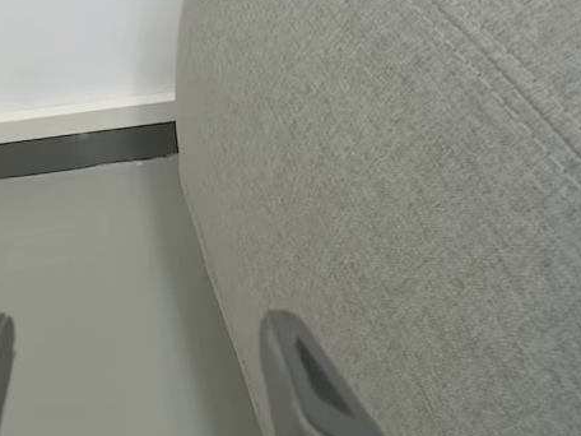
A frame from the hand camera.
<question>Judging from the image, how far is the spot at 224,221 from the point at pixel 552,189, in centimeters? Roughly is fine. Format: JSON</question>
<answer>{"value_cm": 17}</answer>
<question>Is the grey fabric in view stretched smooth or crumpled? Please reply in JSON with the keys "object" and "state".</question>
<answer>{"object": "grey fabric", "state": "smooth"}</answer>
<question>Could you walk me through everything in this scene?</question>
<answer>A large, rounded object covered in grey woven fabric fills the right side, with a stitched seam running across its upper corner. To its left is a smooth grey surface, with a dark strip and a white wall or panel beyond it. Grey parts that look like the gripper's fingers poke in at the bottom and left edges.</answer>
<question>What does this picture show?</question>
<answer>It shows a close-up of a large grey fabric-covered object beside a smooth grey surface, with part of a gripper at the bottom.</answer>
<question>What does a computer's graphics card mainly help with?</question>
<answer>Rendering images and video</answer>
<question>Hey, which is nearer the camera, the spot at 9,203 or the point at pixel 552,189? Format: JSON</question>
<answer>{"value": "point at pixel 552,189"}</answer>
